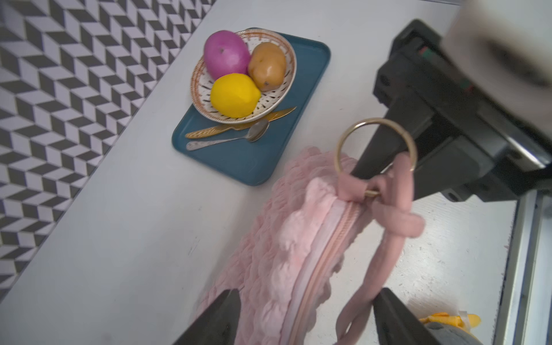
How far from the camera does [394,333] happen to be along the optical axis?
0.072 m

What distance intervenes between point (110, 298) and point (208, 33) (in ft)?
1.772

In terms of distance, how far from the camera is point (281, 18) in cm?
43.7

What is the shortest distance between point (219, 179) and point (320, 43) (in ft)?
1.012

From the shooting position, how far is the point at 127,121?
1.365ft

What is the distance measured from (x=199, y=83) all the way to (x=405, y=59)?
36.3 cm

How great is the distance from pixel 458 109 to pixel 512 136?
0.93 inches

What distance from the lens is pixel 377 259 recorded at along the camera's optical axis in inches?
3.30

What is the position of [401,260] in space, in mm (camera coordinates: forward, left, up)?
(258, -150, -98)

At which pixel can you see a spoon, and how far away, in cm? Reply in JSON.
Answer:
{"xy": [226, 140], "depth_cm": 34.8}

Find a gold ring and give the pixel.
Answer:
(375, 120)

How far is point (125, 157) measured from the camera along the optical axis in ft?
1.282

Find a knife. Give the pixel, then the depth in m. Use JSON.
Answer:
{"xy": [239, 127], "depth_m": 0.342}

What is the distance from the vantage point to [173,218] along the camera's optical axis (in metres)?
0.328

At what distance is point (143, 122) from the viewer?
1.354ft

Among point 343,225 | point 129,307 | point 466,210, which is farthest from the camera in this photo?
point 129,307

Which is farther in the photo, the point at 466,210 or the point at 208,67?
the point at 208,67

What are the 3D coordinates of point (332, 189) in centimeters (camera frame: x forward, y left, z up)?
(10.6, -2.4, -0.4)

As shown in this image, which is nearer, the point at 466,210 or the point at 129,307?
the point at 466,210

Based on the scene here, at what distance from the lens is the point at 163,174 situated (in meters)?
0.360
